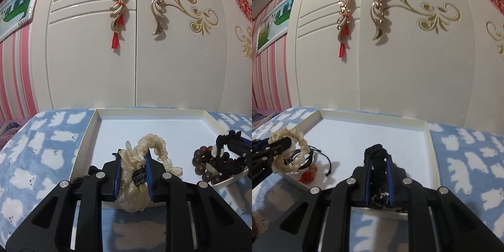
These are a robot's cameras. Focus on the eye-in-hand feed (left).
Question: Give an estimate of the distance between the shallow white tray seen at (94,124) and the white wardrobe seen at (133,58). Answer in m.
Answer: 0.230

Question: So how far away from us is the white wardrobe seen at (133,58) in this picture? Answer in m.
Answer: 0.328

Question: Which is at a greater distance from the camera, the surface at (194,37) or the blue blanket seen at (42,151)?
Answer: surface at (194,37)

Question: Could you estimate how far the shallow white tray seen at (94,124) is from the camera? Answer in m.
Answer: 0.285

Question: Tell me the distance from the viewpoint to the surface at (78,136). Answer in m.
Answer: 0.263

Question: Give me the depth of the surface at (189,133). Answer in m.
Answer: 0.273

